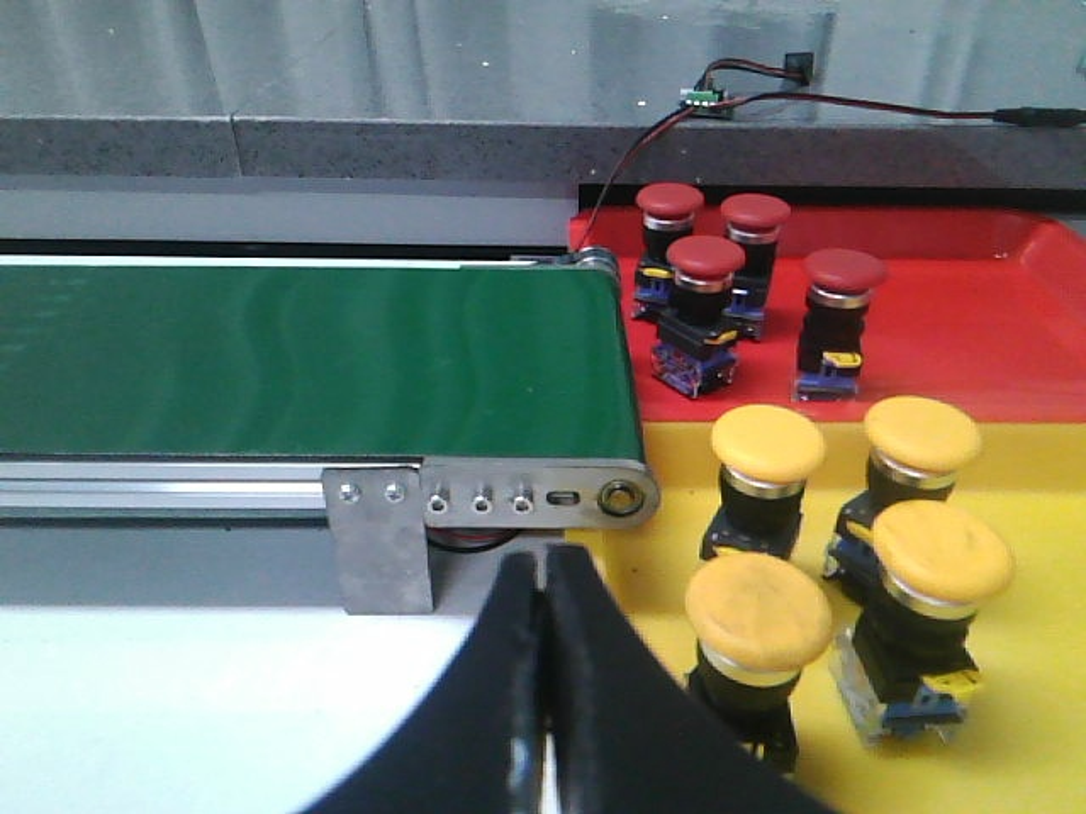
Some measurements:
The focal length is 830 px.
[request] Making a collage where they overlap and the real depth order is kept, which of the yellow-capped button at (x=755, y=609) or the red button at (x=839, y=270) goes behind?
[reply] The red button.
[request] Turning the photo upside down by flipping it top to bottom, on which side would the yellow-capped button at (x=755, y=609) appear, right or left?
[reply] Right.
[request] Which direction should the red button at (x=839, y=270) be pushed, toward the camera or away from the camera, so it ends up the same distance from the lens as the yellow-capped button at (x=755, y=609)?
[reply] Toward the camera.
